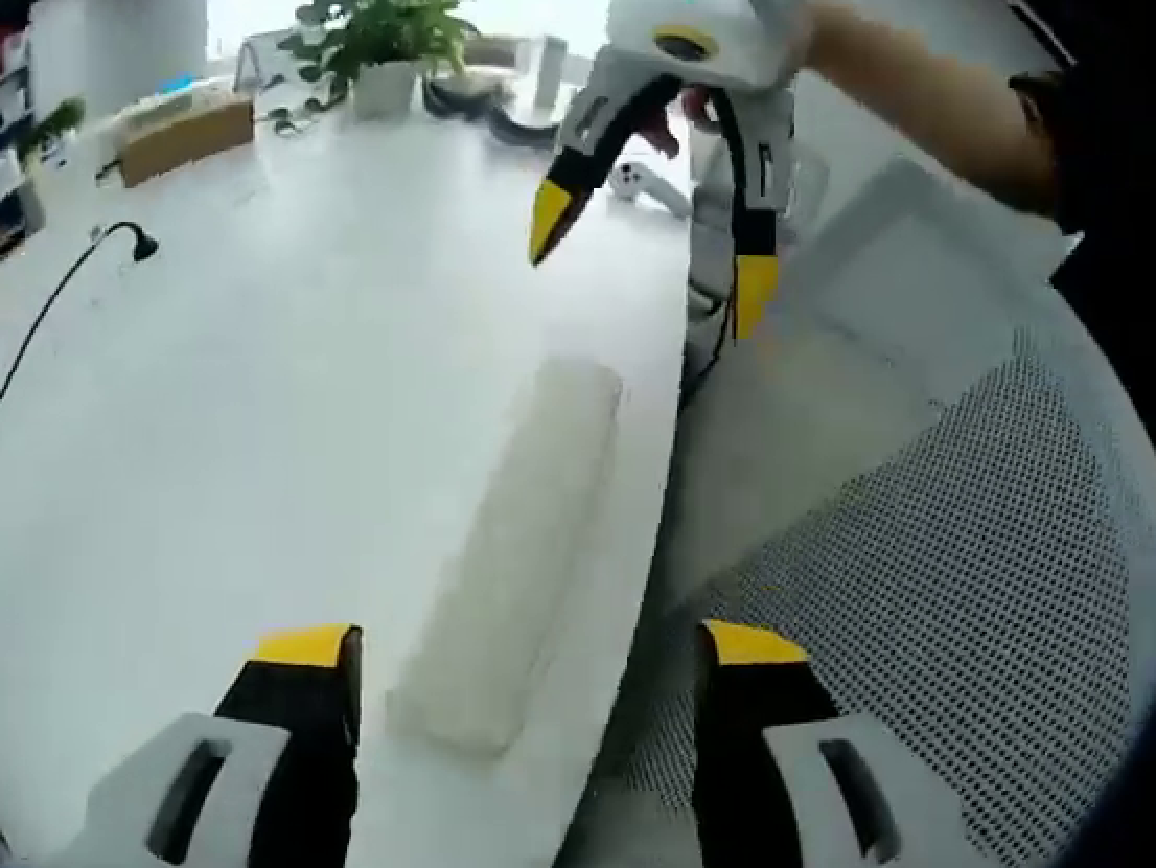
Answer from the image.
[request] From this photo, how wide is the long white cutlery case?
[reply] 5.9 centimetres.
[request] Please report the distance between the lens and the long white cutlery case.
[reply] 23.5 centimetres.
